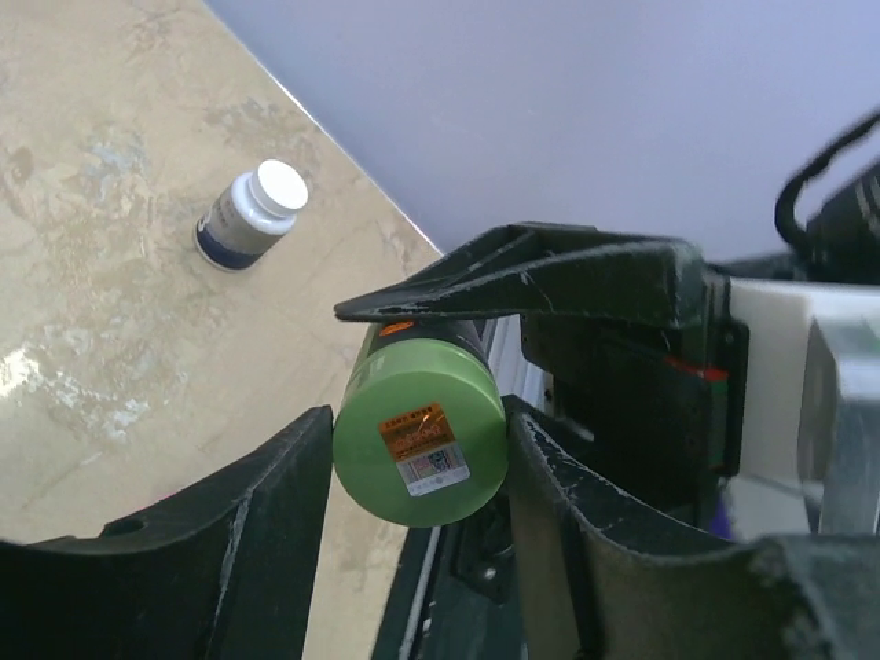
the white cap grip opening (cm): 3.7
depth at the white cap (cm): 36.5
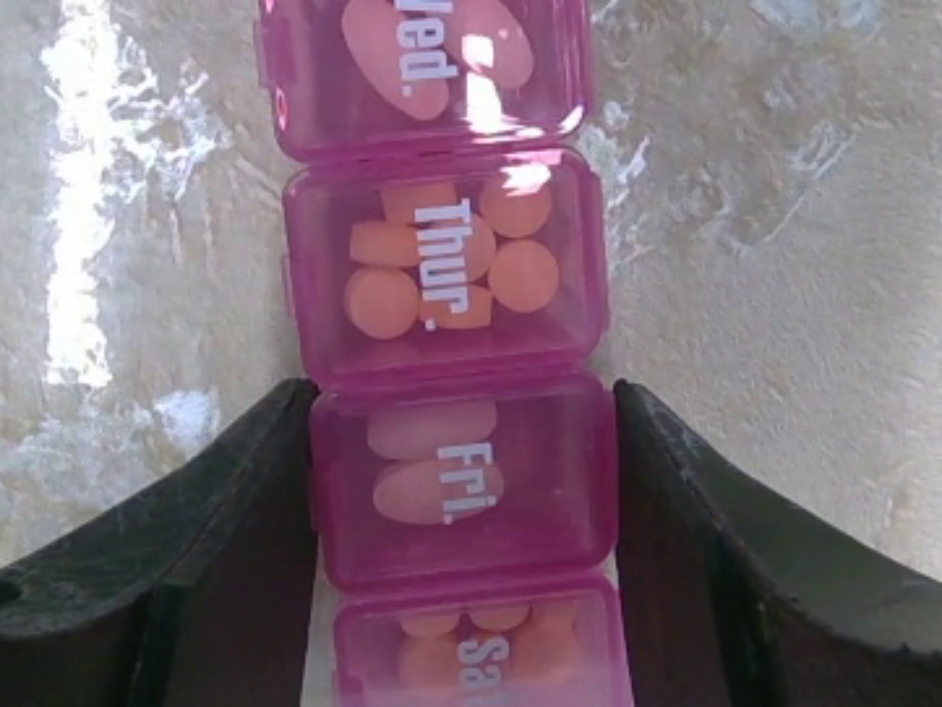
the pink pill organiser at (442, 199) grip opening (cm): 2.7
depth at the pink pill organiser at (442, 199) (cm): 12.8
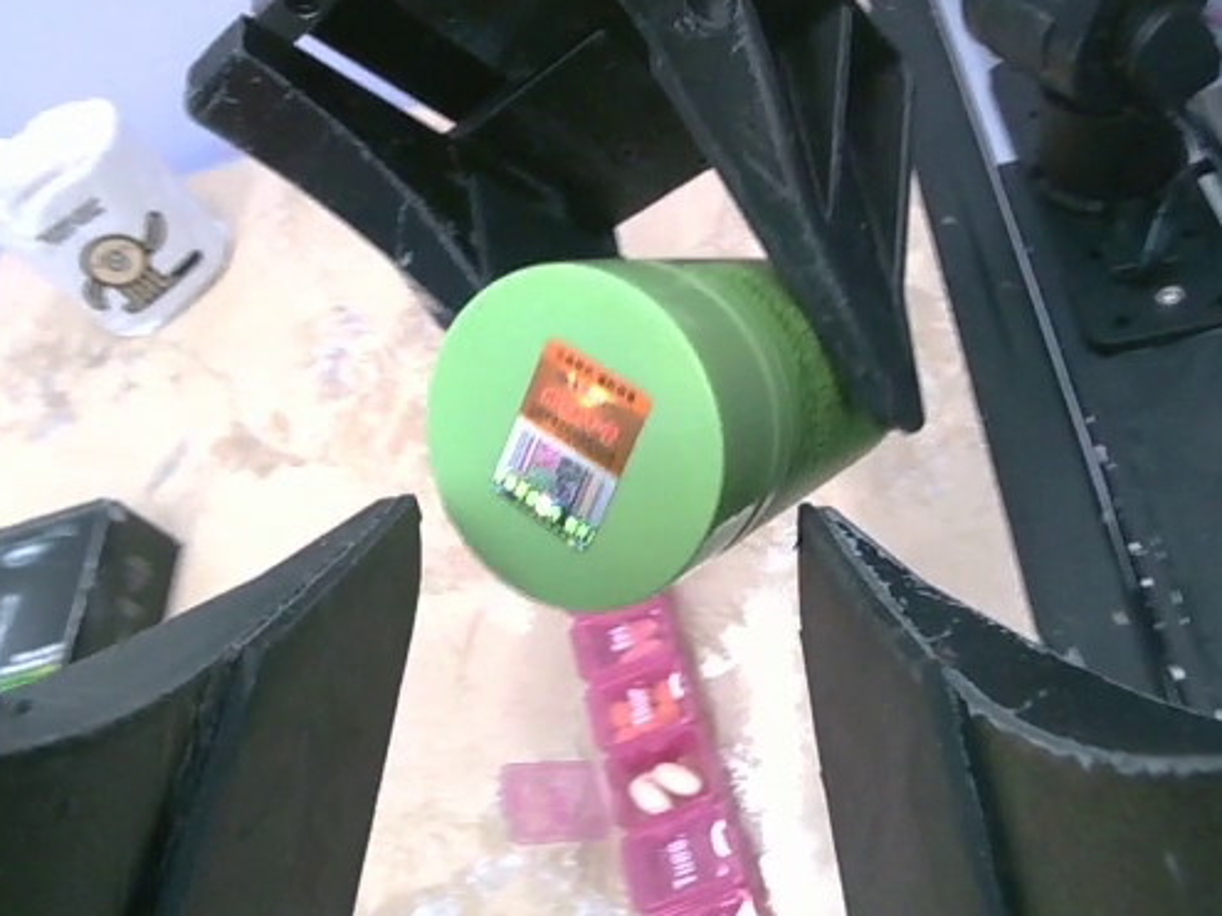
the bottle at (70, 193) grip opening (cm): 9.9
depth at the bottle at (70, 193) (cm): 56.5
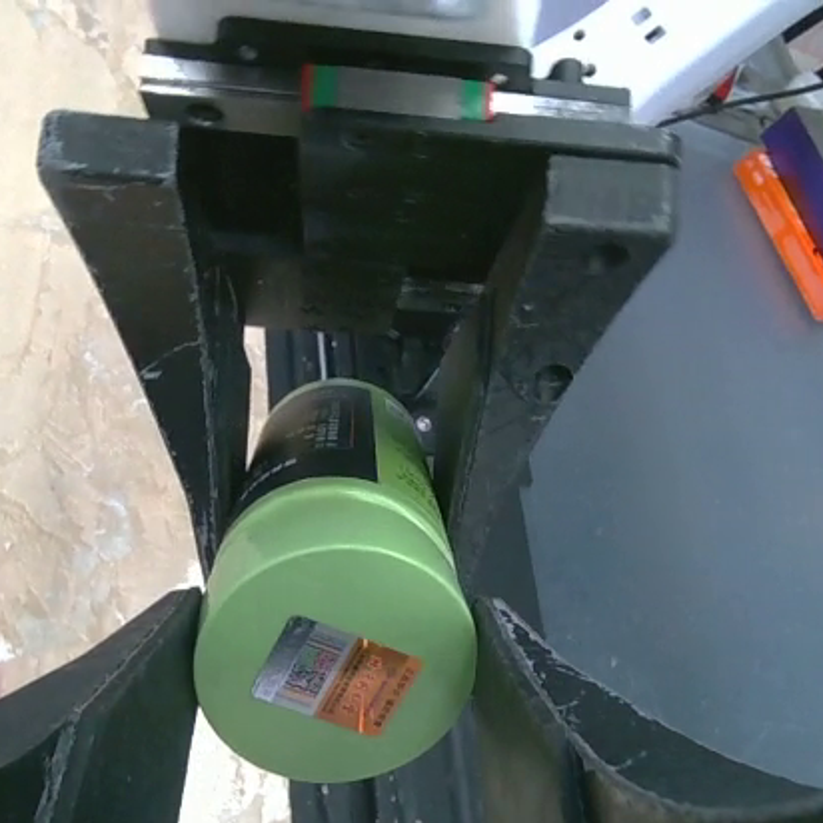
the green pill bottle grip opening (cm): 4.5
depth at the green pill bottle (cm): 13.2
